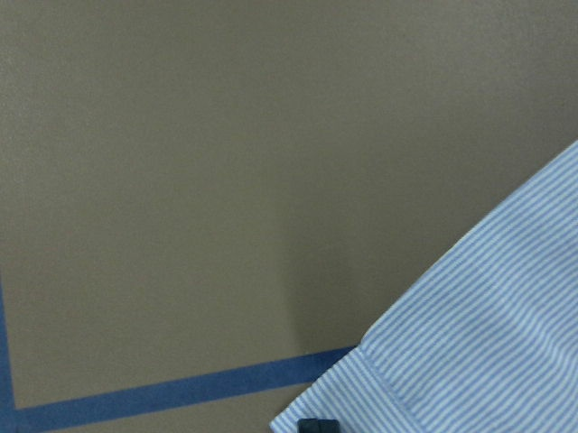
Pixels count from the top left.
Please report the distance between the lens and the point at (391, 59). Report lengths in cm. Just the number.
17.5

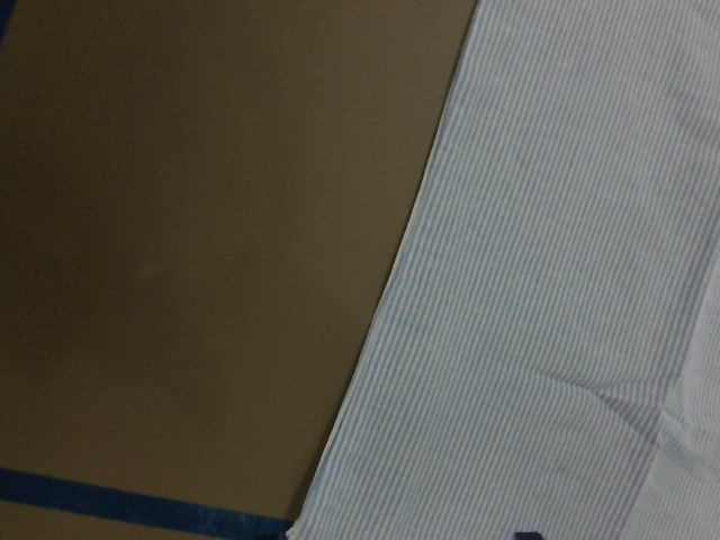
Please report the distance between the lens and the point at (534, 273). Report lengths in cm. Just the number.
22.0

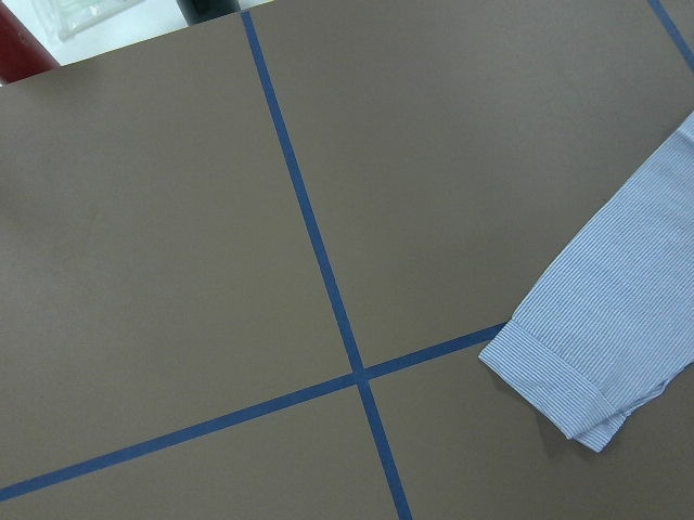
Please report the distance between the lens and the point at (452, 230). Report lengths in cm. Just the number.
45.5

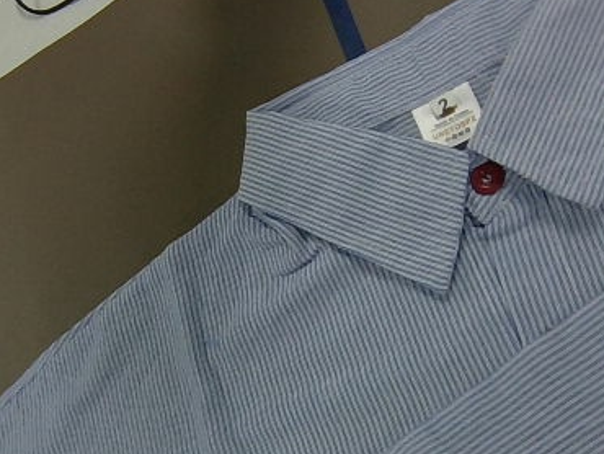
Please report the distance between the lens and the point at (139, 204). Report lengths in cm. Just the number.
37.7

